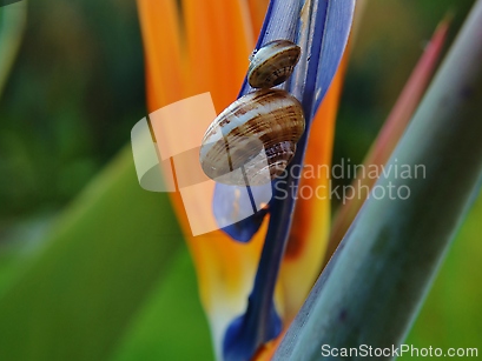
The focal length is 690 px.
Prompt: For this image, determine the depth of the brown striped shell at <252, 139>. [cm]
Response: About 9.2 cm from the camera.

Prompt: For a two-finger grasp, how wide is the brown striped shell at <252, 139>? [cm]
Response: Just about 1.6 cm.

